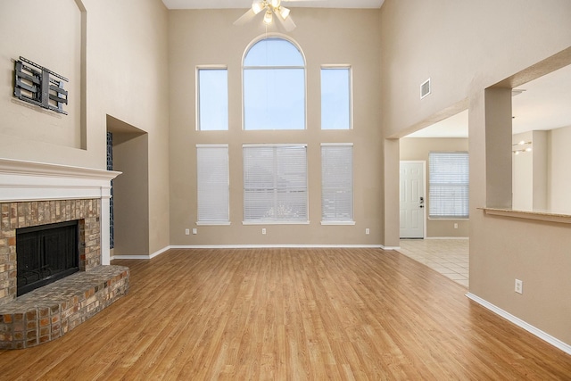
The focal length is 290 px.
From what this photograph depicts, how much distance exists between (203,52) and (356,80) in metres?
3.51

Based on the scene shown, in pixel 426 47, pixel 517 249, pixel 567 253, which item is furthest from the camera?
pixel 426 47

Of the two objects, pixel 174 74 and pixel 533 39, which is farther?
pixel 174 74

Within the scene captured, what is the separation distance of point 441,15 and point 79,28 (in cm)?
479

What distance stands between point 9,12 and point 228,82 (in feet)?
13.7

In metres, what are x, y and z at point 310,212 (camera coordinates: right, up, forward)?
(0.56, -0.51, 6.66)

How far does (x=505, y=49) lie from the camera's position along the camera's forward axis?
284 centimetres

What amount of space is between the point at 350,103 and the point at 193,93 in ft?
11.8

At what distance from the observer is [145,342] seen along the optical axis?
2.50m

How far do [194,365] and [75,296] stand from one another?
1.49 m

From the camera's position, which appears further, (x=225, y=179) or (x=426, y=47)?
(x=225, y=179)

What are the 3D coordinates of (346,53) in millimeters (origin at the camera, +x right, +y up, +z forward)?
(1384, 3091, 6660)

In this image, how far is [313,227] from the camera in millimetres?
6660

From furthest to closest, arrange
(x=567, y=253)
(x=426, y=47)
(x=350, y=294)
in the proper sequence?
1. (x=426, y=47)
2. (x=350, y=294)
3. (x=567, y=253)

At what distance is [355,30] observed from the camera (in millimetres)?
6641

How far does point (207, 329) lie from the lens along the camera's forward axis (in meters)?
2.73

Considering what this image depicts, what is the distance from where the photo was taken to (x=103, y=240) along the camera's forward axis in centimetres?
409

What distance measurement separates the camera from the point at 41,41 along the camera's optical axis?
3.17 metres

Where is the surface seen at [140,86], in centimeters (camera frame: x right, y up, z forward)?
(-264, 188, 535)

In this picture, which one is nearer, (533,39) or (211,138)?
(533,39)

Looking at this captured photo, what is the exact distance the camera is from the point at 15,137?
2.76 meters

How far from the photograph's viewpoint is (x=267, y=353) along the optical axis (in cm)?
232

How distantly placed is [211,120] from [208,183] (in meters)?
1.45
